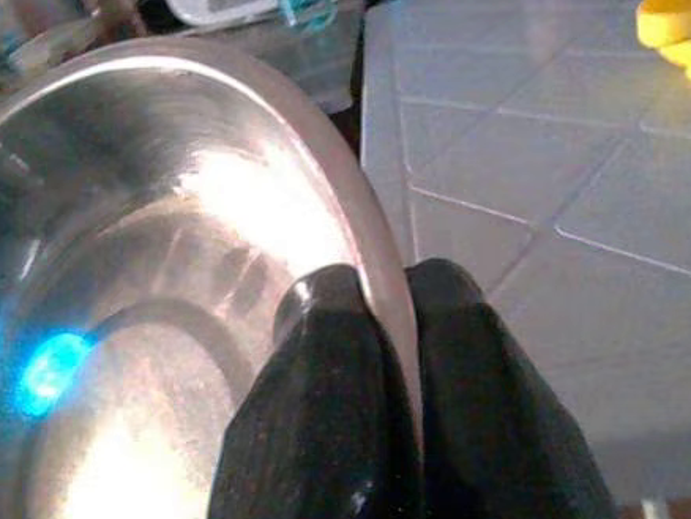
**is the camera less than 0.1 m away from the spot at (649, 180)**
no

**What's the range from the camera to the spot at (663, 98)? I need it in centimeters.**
37.6 cm

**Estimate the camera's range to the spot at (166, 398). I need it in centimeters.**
14.0 cm

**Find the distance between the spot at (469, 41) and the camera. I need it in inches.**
22.7 in

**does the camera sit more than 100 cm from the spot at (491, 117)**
no

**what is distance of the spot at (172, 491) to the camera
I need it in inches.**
5.1 in

